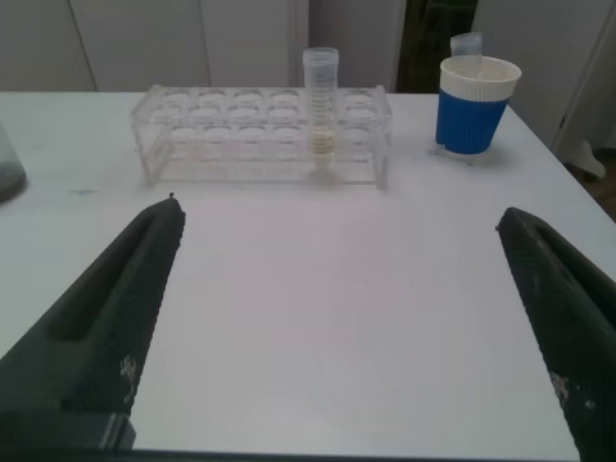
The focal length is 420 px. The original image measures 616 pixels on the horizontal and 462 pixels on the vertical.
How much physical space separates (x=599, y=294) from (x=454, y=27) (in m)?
2.876

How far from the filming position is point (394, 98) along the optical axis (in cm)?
59.1

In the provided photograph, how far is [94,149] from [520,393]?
1.571 feet

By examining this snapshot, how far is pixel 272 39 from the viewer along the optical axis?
42.40 inches

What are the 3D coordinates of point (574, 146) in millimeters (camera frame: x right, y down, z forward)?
(1073, -338, 1674)

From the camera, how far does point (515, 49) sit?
1.429 metres

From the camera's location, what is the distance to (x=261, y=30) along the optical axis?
1094 mm

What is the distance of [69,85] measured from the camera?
1.376 metres

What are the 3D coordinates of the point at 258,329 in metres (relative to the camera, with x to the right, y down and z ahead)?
(-0.034, 0.067, 0.283)

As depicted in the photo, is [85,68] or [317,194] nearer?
[317,194]

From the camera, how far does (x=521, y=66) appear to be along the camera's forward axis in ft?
4.778

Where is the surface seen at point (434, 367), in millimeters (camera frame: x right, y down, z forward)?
(80, 86, 261)

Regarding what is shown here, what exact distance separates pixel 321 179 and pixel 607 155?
195.2cm

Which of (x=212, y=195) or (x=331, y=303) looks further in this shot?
(x=212, y=195)

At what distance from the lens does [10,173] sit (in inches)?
15.48

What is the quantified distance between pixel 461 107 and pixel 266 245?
0.244 meters

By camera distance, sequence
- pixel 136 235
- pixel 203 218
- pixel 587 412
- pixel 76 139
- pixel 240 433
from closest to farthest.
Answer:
pixel 587 412, pixel 136 235, pixel 240 433, pixel 203 218, pixel 76 139

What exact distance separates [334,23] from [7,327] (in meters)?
1.171

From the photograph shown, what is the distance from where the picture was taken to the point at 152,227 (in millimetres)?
105

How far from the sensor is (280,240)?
353 millimetres

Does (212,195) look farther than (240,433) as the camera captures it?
Yes

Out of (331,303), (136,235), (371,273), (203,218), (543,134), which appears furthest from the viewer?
(543,134)

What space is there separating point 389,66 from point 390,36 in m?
0.079
